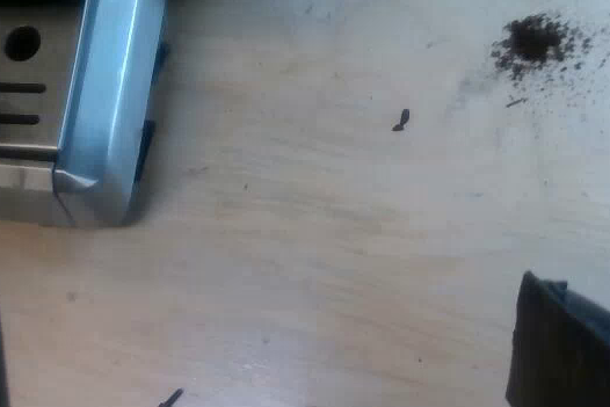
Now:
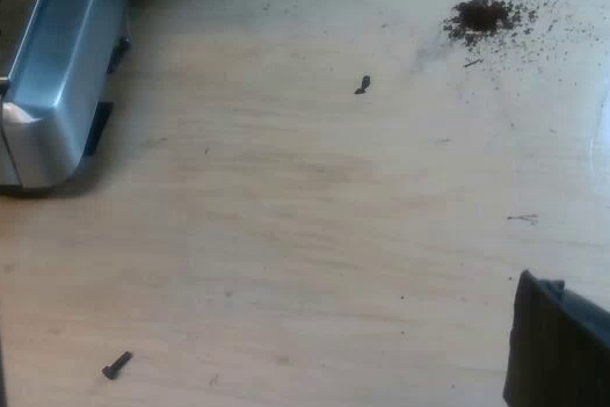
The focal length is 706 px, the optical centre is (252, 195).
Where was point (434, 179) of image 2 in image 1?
[462, 238]
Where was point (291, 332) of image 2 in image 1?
[320, 386]
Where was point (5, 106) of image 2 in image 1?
[58, 173]
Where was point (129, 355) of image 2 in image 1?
[180, 391]
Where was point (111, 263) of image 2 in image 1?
[160, 299]
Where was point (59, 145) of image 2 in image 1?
[109, 203]
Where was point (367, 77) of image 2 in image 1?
[406, 110]
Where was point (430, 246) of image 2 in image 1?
[452, 311]
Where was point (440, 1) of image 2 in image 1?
[491, 17]
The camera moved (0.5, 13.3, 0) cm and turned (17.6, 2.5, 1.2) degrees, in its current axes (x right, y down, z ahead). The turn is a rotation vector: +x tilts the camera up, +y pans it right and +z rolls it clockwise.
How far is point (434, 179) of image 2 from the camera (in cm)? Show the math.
Match in image 1: (462, 238)
Lens distortion: small
With the camera's turn undone = (462, 238) rotated by (-17.6, -2.5, -1.2) degrees = (445, 461)
Disparity in y = 461 - 179 = 282 px
Pixels from centre = 461 - 195 = 266 px
Depth = (focal length * move down - pixels from centre * move ahead) / disparity = (706 * 13.3 - 266 * 0) / 282 = (9389.8 - 0) / 282 = 9389.8 / 282 = 33.3 cm
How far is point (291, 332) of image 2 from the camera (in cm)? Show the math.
Match in image 1: (320, 386)
Lens distortion: small
With the camera's turn undone = (320, 386) rotated by (-17.6, -2.5, -1.2) degrees = (304, 646)
Disparity in y = 646 - 332 = 314 px
Pixels from centre = 646 - 195 = 451 px
Depth = (focal length * move down - pixels from centre * move ahead) / disparity = (706 * 13.3 - 451 * 0) / 314 = (9389.8 - 0) / 314 = 9389.8 / 314 = 29.9 cm
